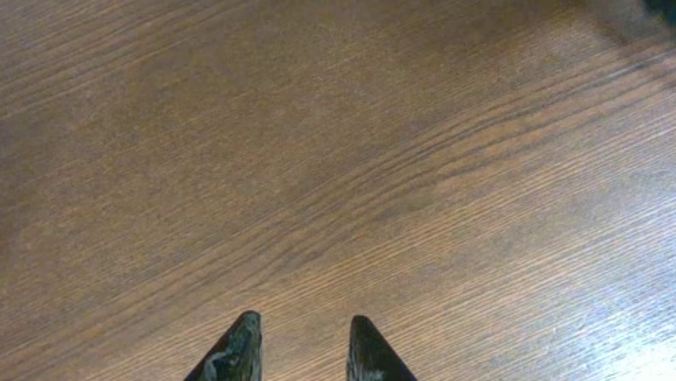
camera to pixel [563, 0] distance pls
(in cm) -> 29.5
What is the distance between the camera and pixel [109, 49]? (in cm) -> 29.1
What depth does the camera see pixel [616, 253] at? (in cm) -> 28.3
